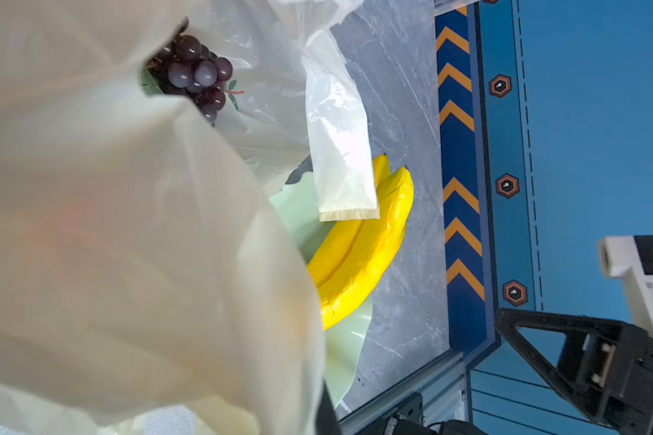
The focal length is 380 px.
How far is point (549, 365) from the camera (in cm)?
27.6
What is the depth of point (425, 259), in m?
0.697
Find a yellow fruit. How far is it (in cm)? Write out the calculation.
Location: (346, 289)
Endpoints: (354, 241), (390, 263)
Size in the image = sqrt((390 - 354)**2 + (263 - 241)**2) = 42 px
True size ~ 4.1 cm
Distance from the camera = focal length * true size / size in the image = 380 * 4.1 / 42 = 37.1 cm
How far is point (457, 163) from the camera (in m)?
0.840
